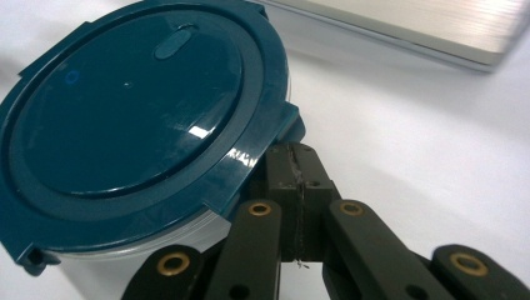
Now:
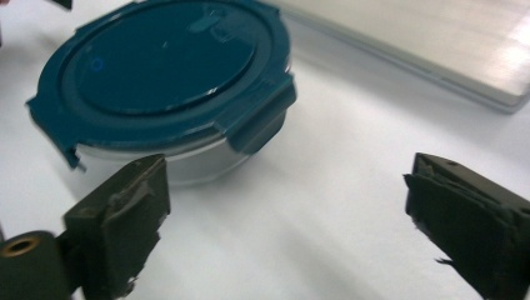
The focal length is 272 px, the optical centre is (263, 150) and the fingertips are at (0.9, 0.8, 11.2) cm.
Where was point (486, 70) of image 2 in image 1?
[459, 28]
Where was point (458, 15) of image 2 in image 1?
out of view
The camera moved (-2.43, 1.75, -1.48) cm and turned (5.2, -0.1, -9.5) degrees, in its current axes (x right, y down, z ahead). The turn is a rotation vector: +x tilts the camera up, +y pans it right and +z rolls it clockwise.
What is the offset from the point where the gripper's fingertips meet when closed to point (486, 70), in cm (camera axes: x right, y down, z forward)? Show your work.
Match in image 1: (459, 28)
Lens distortion: small
With the camera's turn undone = (459, 28) rotated by (-5.2, 0.1, 9.5) degrees = (469, 89)
Shift in y = 89 − 70 = 19 px
Pixels from centre = 89 − 150 = -61 px
Depth = (focal length × move down − pixels from centre × move ahead) / shift = (272 × 1.75 − (-61) × (-1.48)) / 19 = (476 − 90.28) / 19 = 385.72 / 19 = 20.3 cm
Right of the camera ≈ 16.8 cm
Down from the camera ≈ -6.1 cm
From the fingertips = (right, down, depth) − fingertips = (16.8, -6.1, 20.3) − (0.9, 0.8, 11.2) = (15.9, -6.9, 9.1) cm
Would closing now pinch that exact spot? no
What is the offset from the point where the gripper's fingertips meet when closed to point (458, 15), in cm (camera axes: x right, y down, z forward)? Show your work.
Match in image 1: out of view, so can't triangulate
Depth ≈ 25.2 cm
Right of the camera ≈ 18.2 cm
Down from the camera ≈ -12.7 cm
From the fingertips = (right, down, depth) − fingertips = (18.2, -12.7, 25.2) − (0.9, 0.8, 11.2) = (17.3, -13.5, 14.0) cm
Would closing now pinch that exact spot? no
